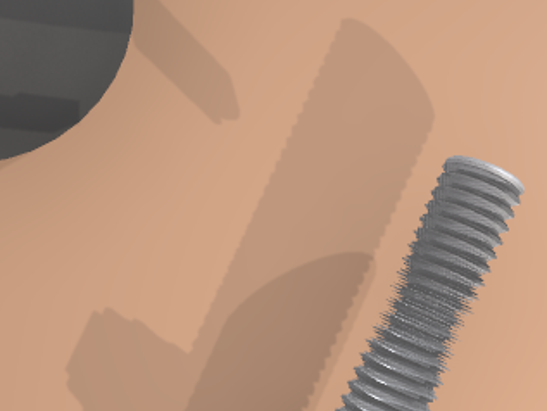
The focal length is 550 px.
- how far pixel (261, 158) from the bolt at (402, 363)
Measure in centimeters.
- The distance is about 7.0 cm.
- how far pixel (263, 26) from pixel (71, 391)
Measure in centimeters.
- The distance is about 11.3 cm.
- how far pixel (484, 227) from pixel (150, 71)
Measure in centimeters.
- The distance is about 10.3 cm.
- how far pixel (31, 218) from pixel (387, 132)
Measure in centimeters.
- The distance is about 10.1 cm.
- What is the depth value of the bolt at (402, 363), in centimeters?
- 11.2 cm, roughly.
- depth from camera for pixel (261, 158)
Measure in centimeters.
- Looks like 15.6 cm.
